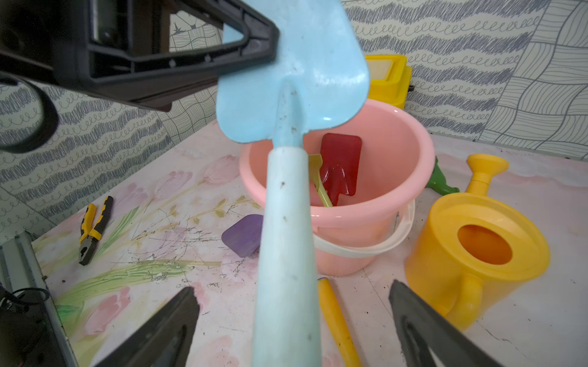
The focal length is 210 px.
depth of the surface at x=530, y=166: 41 cm
the surface at x=501, y=112 or the surface at x=332, y=78 in front: the surface at x=332, y=78
depth excess of the surface at x=453, y=46 over the surface at x=414, y=144: 20 cm
the surface at x=82, y=171 distance from lens: 54 cm
the surface at x=495, y=83 depth (from camera): 43 cm
